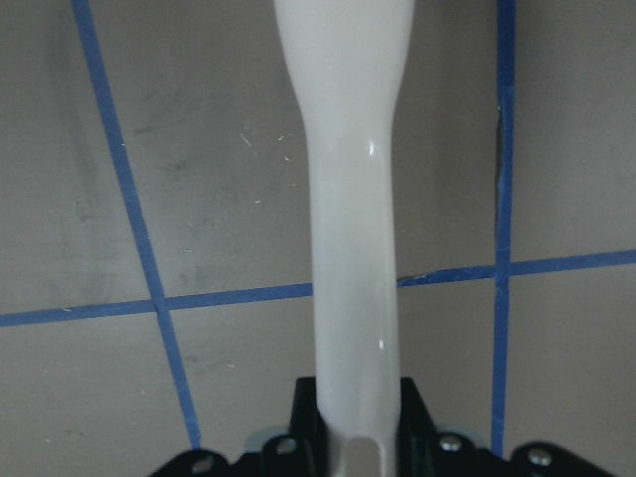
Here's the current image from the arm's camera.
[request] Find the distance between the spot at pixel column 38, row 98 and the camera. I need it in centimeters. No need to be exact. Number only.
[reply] 28
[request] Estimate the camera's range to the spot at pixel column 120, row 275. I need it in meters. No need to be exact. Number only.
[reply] 0.32
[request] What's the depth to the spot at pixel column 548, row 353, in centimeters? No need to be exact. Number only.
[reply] 33
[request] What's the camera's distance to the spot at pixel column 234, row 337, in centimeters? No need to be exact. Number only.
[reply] 33
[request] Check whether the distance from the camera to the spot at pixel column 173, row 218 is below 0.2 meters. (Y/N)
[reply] N
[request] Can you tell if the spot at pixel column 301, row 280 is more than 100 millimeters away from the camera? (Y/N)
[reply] Y
